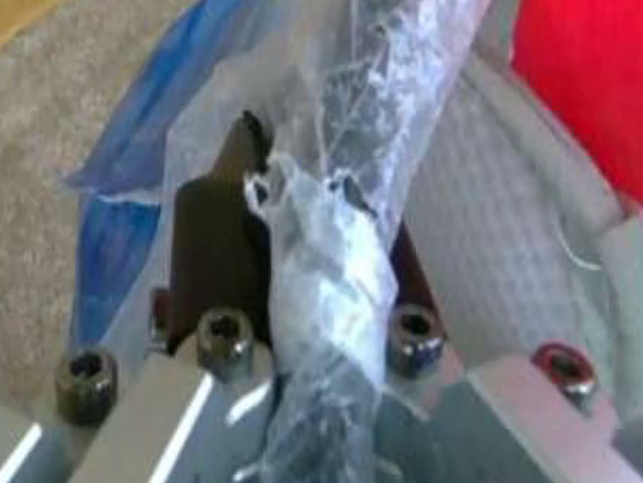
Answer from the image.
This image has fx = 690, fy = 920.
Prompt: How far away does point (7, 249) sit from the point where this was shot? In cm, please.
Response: 37.7 cm

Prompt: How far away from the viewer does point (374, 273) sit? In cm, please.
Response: 10.8 cm

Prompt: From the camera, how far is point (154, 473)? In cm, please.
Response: 7.5 cm

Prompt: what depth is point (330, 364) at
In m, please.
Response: 0.101 m

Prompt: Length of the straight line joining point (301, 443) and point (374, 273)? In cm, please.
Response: 2.2 cm

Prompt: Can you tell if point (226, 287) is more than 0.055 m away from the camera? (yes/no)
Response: yes

